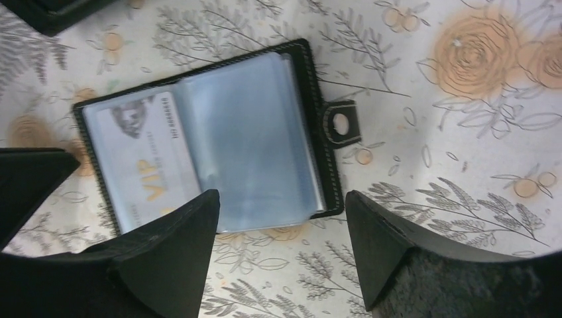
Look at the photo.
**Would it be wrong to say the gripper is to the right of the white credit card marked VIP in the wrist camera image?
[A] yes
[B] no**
B

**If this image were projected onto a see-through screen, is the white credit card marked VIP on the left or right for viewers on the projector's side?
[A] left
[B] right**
A

